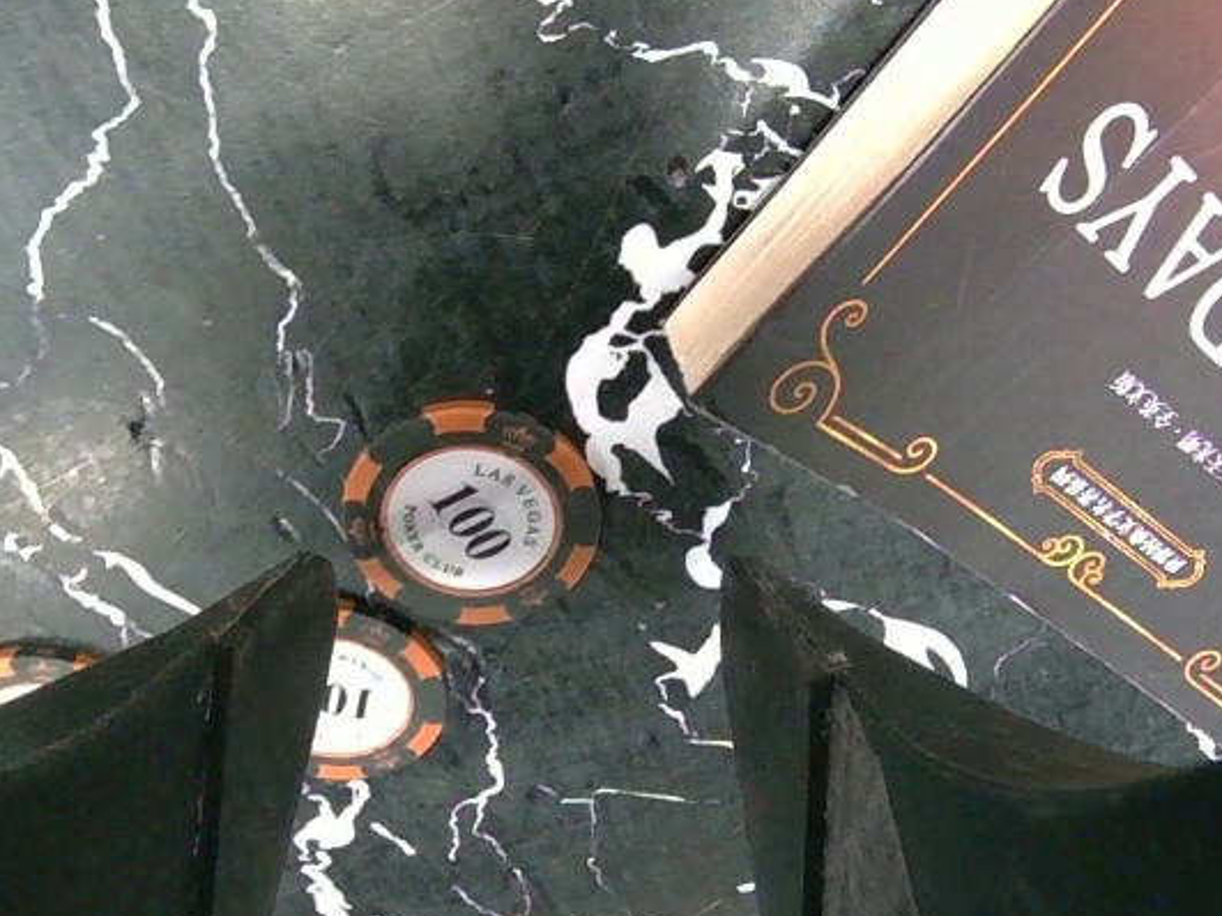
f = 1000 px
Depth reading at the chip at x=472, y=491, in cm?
15.4 centimeters.
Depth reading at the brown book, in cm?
12.7 centimeters.
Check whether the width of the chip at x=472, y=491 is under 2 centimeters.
Nope.
